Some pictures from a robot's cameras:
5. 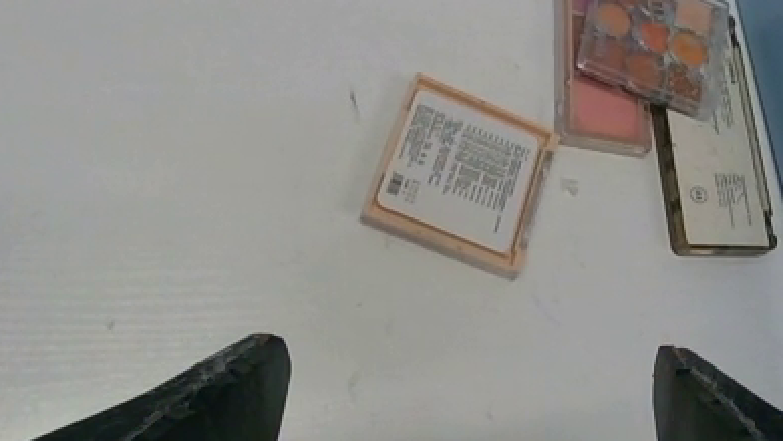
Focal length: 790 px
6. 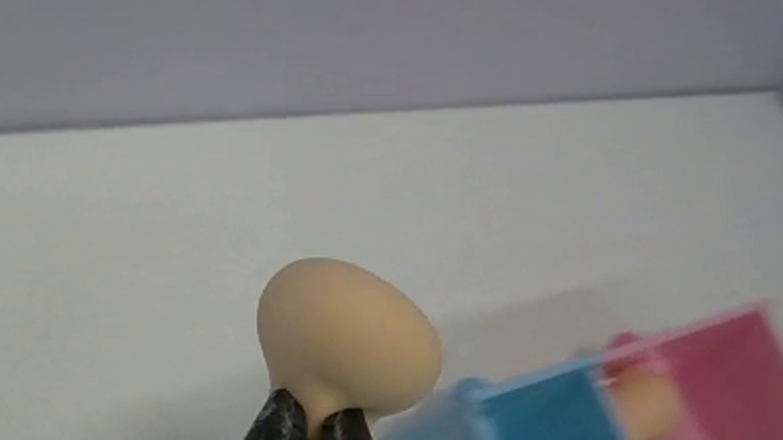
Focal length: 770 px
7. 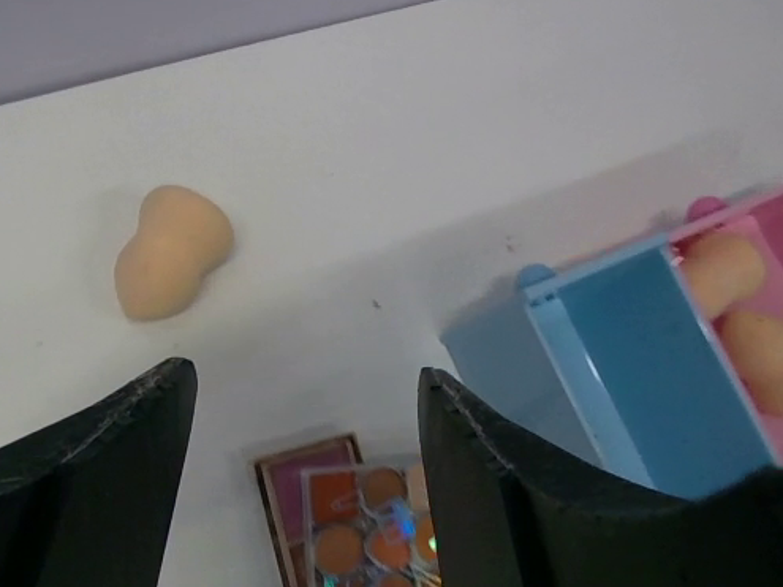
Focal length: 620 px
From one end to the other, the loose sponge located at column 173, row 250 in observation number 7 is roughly 6 centimeters.
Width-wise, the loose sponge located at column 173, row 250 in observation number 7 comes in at 3 centimeters.
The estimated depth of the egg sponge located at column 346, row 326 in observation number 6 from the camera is 13 centimeters.
